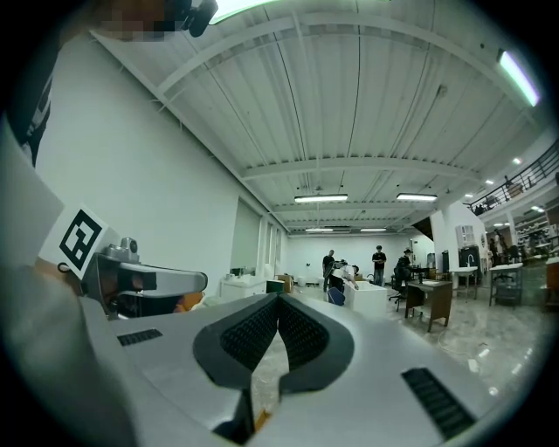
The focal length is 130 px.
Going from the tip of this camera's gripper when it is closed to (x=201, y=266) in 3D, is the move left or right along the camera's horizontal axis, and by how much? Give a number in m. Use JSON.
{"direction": "left", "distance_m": 1.119}

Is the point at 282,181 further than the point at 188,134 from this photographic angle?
Yes

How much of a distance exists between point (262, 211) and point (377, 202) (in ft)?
11.291

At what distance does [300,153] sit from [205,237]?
2004 mm

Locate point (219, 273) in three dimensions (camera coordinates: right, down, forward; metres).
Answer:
(-1.018, 0.765, 2.068)

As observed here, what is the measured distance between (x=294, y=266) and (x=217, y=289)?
3402mm

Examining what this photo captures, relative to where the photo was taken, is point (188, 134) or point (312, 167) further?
point (312, 167)

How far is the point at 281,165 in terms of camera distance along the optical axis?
221.2cm

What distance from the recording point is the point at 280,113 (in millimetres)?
1327

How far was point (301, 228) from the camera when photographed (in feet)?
16.121

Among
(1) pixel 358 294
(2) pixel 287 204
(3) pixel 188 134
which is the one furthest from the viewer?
(2) pixel 287 204

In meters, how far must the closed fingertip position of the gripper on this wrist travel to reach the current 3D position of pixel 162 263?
1.677

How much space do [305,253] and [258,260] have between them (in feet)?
6.353

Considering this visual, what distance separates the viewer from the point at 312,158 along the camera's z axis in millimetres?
2077

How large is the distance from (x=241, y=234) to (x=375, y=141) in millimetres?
3108

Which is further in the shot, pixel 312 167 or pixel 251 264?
pixel 251 264

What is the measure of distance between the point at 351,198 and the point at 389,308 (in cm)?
298.2

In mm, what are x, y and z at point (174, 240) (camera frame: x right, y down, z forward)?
(-1250, 141, 1323)

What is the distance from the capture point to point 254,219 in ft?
12.128

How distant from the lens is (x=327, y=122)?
1.387 metres

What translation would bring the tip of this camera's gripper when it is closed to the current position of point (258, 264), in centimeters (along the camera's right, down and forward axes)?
(-64.3, 104.0, 375.6)

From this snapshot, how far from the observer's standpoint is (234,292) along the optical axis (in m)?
1.958

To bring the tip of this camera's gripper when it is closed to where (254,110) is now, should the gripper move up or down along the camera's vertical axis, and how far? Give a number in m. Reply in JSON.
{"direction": "up", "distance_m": 1.491}

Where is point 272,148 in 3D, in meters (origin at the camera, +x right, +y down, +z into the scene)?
(-0.123, -1.274, 1.924)

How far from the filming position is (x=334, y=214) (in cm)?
433.9

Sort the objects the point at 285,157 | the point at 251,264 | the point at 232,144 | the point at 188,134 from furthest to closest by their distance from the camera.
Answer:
the point at 251,264
the point at 285,157
the point at 232,144
the point at 188,134

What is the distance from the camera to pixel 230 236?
7.877 ft
